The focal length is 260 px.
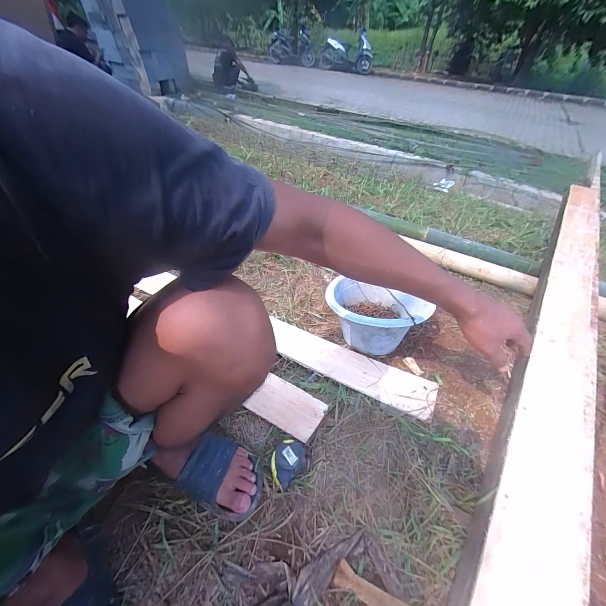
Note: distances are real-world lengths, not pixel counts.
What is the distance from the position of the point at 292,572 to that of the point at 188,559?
0.570ft

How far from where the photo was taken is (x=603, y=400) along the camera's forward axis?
0.605m

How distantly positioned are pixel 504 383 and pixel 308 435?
480mm

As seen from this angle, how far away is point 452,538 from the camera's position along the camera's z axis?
43.4 cm

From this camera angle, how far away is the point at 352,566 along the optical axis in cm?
42.8

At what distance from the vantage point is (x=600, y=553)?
0.423 metres

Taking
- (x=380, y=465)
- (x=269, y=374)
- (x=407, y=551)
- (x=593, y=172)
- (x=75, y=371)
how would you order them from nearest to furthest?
(x=75, y=371) < (x=407, y=551) < (x=380, y=465) < (x=269, y=374) < (x=593, y=172)

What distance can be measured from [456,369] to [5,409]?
0.759 m

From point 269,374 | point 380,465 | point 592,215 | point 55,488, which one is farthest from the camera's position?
point 592,215

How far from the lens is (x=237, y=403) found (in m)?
0.300

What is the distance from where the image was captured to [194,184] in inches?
7.33

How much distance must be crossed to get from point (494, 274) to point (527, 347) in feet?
2.204

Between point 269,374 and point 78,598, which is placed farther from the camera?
point 269,374

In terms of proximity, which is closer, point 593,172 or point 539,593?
point 539,593

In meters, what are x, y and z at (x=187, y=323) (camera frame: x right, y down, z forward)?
(-0.091, 0.016, 0.206)

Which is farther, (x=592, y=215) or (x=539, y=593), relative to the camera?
(x=592, y=215)

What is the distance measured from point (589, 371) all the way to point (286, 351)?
685mm

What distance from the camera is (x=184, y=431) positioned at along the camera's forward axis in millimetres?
313

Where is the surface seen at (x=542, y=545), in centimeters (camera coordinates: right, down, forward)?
(34.8, 35.1, 37.9)

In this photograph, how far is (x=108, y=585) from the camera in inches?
15.98

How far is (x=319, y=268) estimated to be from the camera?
40.35 inches

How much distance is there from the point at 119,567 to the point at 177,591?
0.103m

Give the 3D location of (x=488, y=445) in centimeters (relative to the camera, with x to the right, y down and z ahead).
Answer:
(37.2, 28.6, 52.5)
